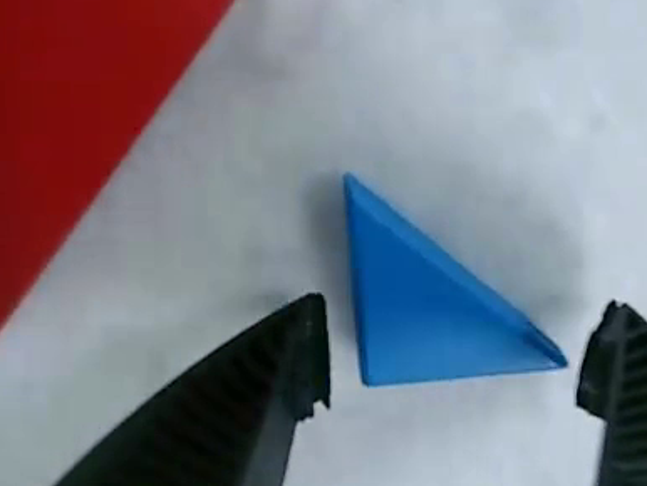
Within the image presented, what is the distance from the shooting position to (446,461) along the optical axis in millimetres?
149

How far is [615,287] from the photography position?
0.137 m

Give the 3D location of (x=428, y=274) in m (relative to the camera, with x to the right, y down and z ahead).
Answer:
(0.018, 0.005, 0.127)

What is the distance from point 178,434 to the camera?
0.100 metres

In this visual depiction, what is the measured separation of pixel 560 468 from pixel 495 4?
0.091 m

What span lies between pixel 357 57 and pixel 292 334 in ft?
0.156

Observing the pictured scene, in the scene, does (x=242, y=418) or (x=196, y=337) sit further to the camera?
(x=196, y=337)

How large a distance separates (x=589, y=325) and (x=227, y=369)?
70mm

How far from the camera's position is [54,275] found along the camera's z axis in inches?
5.50

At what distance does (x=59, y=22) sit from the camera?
0.129 metres

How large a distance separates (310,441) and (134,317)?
0.041 m

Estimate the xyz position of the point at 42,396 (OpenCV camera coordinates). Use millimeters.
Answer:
(-52, 29, 147)

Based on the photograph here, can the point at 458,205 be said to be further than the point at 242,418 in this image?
Yes

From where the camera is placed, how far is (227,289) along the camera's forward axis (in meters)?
0.140

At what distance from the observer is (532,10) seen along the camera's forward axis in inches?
4.87

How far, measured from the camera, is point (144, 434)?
100 millimetres

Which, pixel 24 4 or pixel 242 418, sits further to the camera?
pixel 24 4

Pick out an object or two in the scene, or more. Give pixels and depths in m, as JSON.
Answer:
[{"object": "small blue triangle", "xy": [409, 317], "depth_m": 0.129}]
